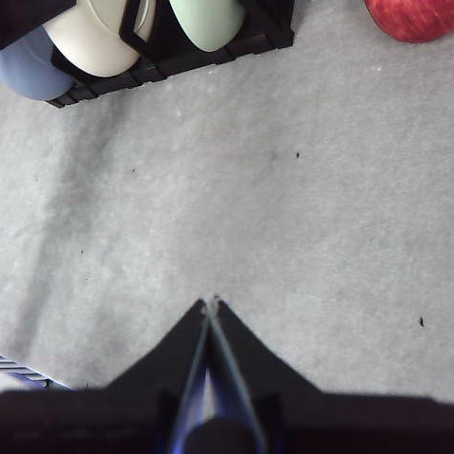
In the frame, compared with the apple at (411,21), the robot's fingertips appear lower.
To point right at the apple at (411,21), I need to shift 5 in right and 4 in up.
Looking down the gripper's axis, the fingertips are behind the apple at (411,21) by 8 in.
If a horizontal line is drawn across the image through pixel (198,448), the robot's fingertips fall above it.
